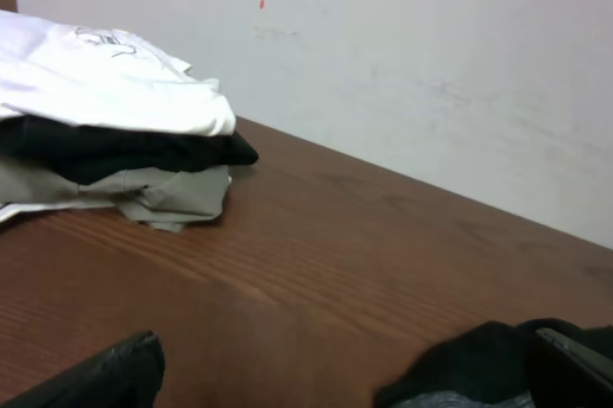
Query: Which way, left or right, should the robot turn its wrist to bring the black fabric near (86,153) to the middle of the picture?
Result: left
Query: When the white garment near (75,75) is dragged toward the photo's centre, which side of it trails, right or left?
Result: left
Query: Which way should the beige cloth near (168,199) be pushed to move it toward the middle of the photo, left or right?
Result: right
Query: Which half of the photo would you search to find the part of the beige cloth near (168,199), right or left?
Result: left
